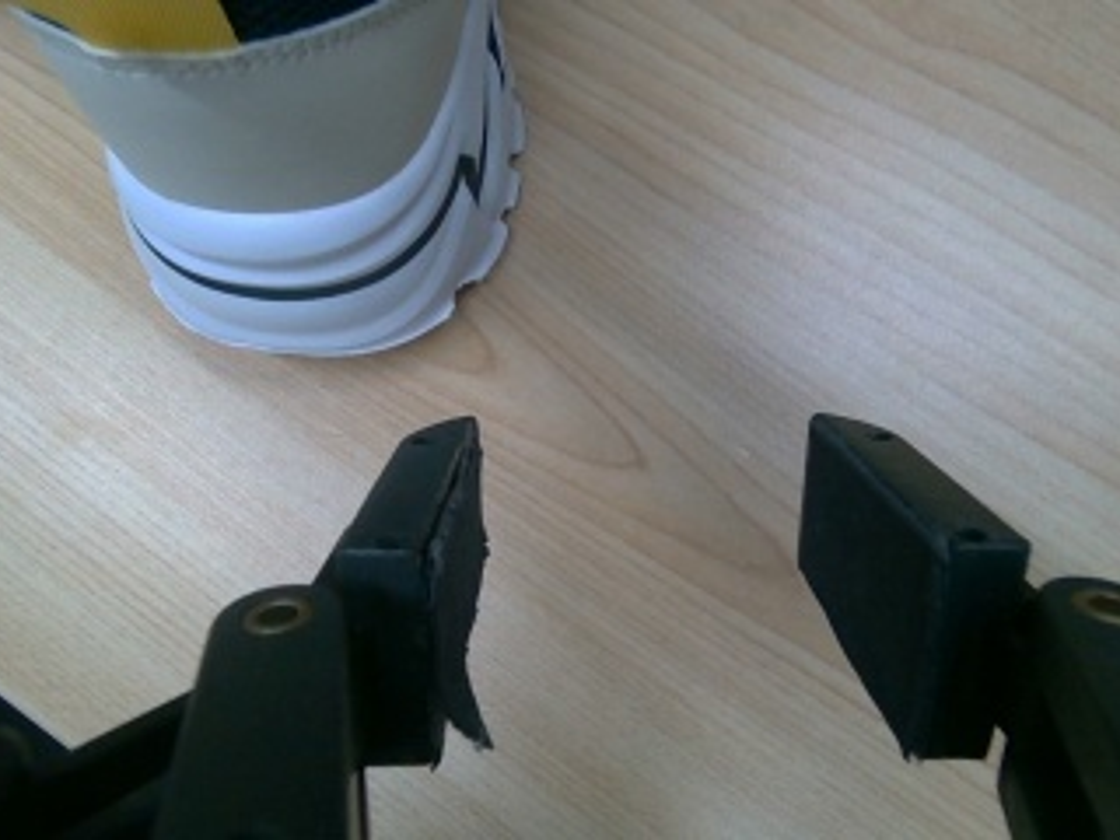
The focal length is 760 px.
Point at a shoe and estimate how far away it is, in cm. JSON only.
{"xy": [316, 141], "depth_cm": 11.7}
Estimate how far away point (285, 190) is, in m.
0.123
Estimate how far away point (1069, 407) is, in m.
0.169
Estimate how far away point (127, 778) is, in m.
0.063
